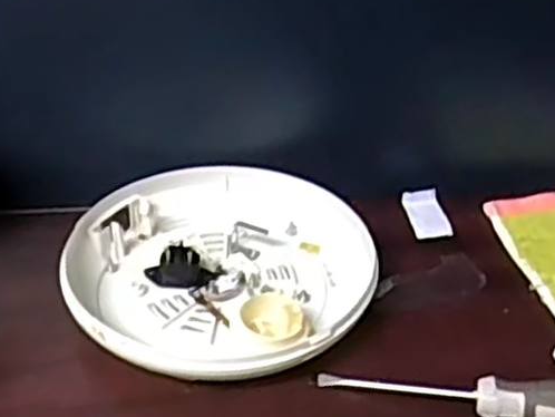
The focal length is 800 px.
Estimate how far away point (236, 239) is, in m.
0.529
